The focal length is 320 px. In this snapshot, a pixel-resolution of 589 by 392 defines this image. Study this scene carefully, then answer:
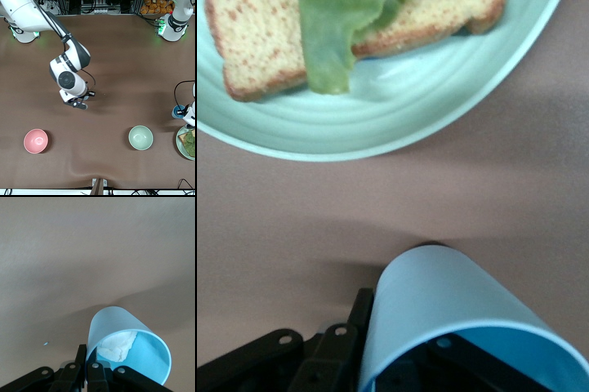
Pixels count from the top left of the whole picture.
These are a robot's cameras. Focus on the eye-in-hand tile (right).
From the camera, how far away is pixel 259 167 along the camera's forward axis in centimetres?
16.4

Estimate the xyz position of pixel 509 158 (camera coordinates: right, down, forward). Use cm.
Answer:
(5.7, -1.8, 15.4)

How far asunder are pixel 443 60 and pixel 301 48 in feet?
0.194

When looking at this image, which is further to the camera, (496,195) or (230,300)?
(230,300)

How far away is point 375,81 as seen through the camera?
14.3 cm

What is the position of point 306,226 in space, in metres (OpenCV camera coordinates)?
(-0.047, 0.017, 0.171)

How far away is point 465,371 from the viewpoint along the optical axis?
96 mm

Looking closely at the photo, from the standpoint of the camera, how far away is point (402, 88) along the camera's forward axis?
0.464 feet

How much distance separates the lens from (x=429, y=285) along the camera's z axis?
4.67 inches

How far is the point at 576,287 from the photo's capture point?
170 mm

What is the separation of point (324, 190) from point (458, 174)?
0.069 meters

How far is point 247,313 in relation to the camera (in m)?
0.190

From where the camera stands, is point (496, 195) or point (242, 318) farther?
point (242, 318)

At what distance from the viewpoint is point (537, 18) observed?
0.378ft

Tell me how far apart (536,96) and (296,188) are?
0.412ft

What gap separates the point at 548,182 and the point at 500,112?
4.3cm

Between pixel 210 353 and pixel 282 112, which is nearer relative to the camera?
pixel 282 112

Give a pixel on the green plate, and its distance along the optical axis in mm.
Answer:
[401, 114], 139 mm
